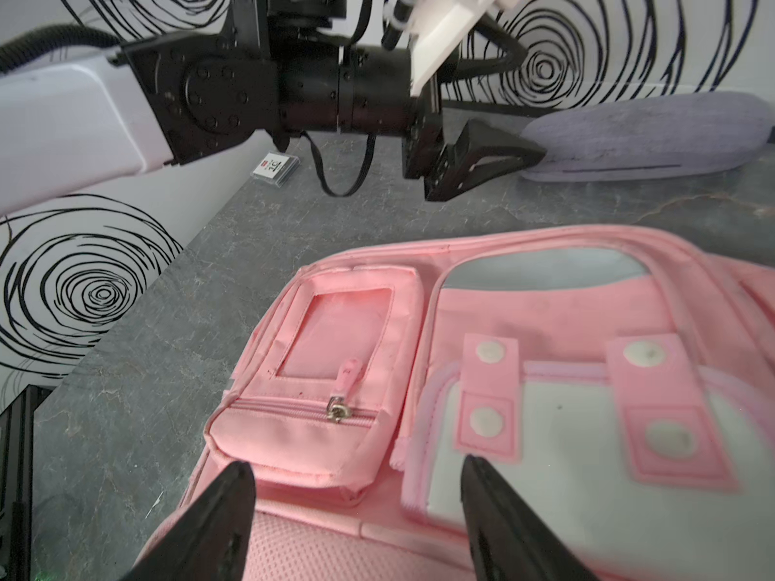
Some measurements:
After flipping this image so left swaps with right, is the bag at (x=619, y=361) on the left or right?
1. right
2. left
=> 2
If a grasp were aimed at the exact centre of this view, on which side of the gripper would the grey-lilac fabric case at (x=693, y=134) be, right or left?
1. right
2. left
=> 1
